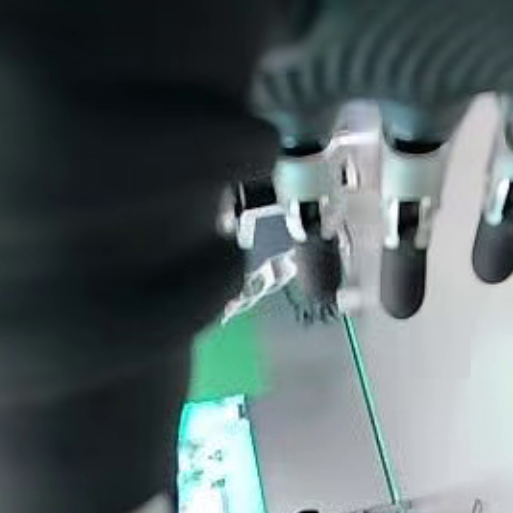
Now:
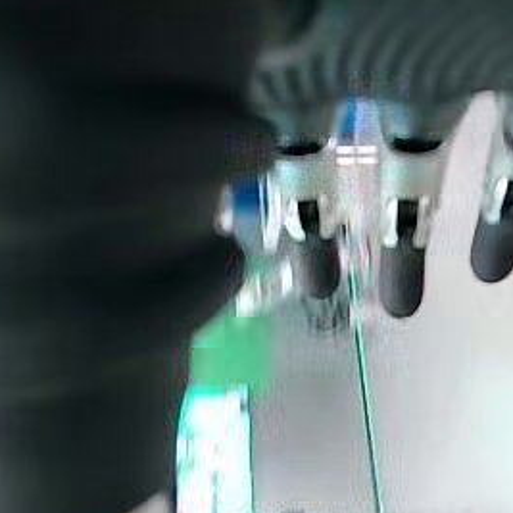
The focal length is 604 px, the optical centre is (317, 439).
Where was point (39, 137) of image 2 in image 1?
on the gripper
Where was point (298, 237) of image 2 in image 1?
on the gripper
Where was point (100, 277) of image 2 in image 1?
on the gripper
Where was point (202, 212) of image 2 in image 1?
on the gripper
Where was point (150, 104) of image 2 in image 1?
on the gripper
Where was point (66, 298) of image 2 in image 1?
on the gripper
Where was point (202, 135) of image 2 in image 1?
on the gripper
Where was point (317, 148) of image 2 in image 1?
on the gripper
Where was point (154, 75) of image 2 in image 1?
on the gripper
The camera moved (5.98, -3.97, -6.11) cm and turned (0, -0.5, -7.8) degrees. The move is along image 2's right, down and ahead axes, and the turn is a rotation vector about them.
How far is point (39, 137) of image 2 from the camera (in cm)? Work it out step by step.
In image 1: it moves with the camera, so can't triangulate
Depth ≈ 5.8 cm
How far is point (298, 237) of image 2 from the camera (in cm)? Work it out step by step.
In image 1: it moves with the camera, so can't triangulate
Depth ≈ 18.1 cm
